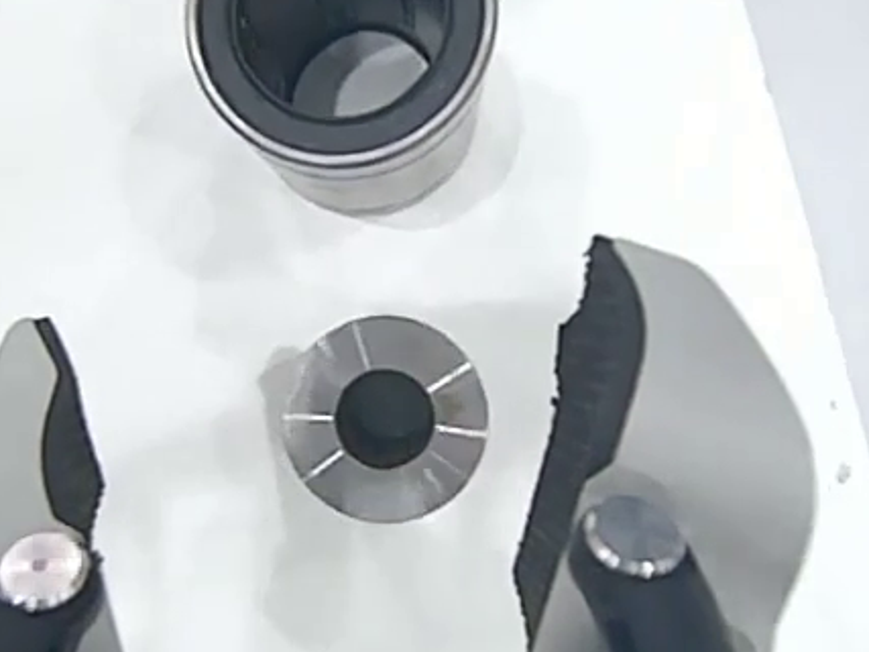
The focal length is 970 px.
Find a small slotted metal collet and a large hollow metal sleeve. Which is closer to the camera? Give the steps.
Small slotted metal collet: pixel (379, 418), depth ≈ 17.5 cm
Large hollow metal sleeve: pixel (344, 33), depth ≈ 21.3 cm
Compare the depths: 17.5 < 21.3
Answer: small slotted metal collet
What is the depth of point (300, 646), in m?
0.22
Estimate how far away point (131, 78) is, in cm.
22.9
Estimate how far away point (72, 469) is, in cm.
10.4
